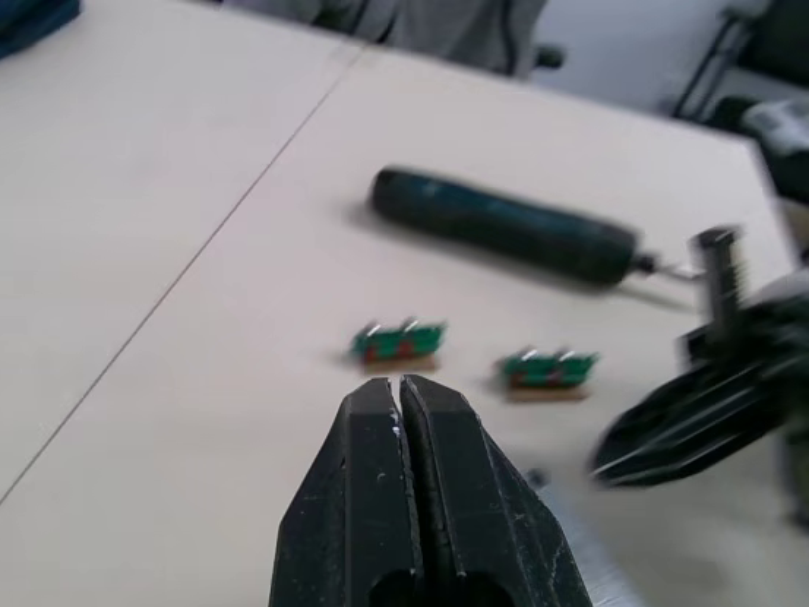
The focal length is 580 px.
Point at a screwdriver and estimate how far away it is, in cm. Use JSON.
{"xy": [580, 247], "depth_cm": 34.7}
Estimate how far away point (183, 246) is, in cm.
35.5
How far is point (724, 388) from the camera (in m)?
0.20
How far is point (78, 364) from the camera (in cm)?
28.3
